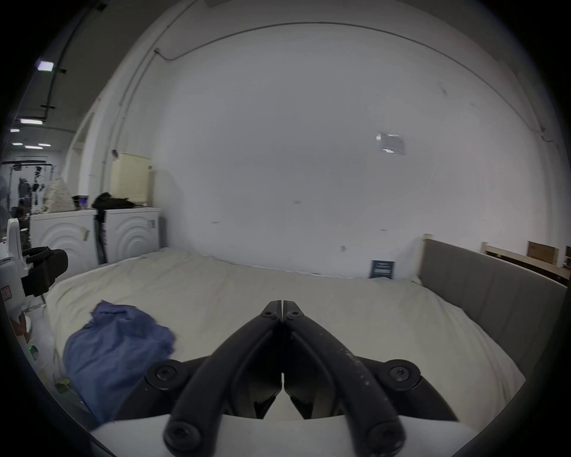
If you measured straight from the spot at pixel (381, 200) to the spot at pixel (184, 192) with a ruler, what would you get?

158.2 cm

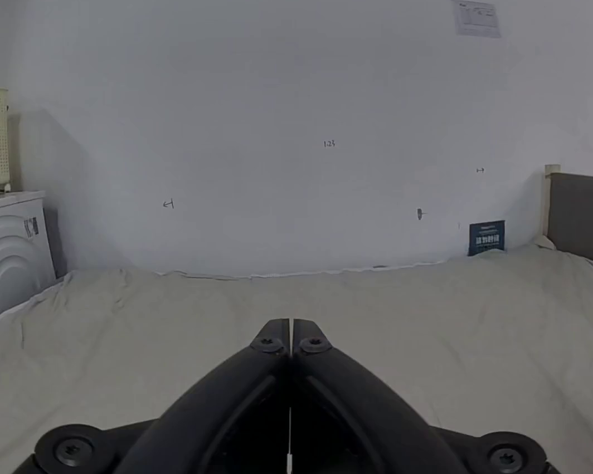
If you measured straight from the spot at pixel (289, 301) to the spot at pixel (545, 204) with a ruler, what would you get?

111.0 cm

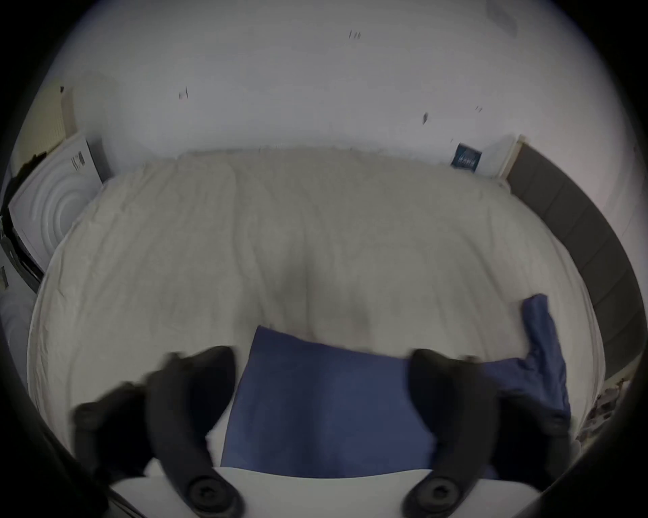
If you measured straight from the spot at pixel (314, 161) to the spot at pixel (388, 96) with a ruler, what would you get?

43.3 cm

